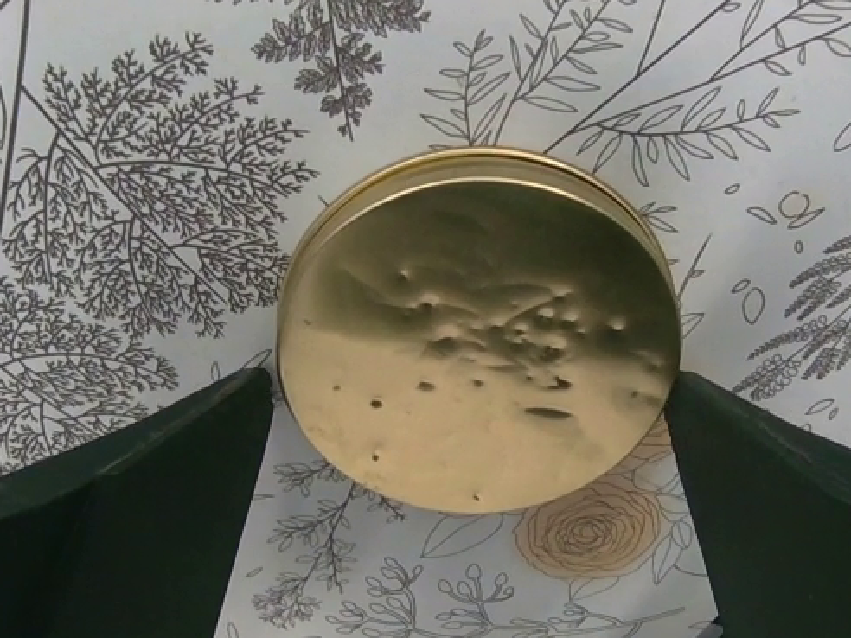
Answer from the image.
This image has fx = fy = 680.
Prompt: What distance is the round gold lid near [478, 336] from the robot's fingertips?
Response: It measures 0.8 in.

